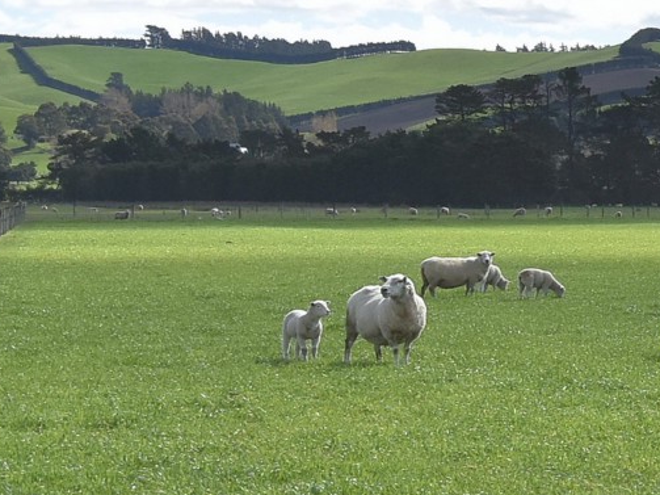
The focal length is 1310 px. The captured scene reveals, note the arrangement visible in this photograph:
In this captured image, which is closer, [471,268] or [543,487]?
[543,487]

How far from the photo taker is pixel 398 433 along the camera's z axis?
15.0 m

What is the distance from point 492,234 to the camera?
76535mm

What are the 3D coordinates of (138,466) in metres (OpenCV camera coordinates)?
(-1.96, 2.25, 13.62)

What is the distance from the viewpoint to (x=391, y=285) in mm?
20811

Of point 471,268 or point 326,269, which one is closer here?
point 471,268

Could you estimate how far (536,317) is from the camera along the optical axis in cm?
2895

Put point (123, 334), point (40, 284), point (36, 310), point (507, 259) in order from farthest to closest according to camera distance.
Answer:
1. point (507, 259)
2. point (40, 284)
3. point (36, 310)
4. point (123, 334)

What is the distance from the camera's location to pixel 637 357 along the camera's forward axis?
2163 centimetres

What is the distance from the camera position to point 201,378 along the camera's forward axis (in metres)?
19.9

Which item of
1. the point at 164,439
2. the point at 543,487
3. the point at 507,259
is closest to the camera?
the point at 543,487

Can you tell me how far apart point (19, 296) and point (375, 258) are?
18793mm

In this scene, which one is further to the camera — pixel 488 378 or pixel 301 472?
pixel 488 378

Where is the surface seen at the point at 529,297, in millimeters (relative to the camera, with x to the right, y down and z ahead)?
(5272, 1321, 34561)

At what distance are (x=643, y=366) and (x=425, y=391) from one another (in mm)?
4269

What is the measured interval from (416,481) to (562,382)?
6833 millimetres

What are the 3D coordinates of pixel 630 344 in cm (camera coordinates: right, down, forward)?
(543, 176, 2353)

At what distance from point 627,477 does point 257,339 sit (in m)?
13.0

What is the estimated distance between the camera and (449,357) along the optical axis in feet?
72.0

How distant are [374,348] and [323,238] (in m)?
49.0

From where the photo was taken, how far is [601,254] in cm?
5423

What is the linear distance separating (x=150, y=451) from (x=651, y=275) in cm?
2967

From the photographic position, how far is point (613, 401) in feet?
56.0
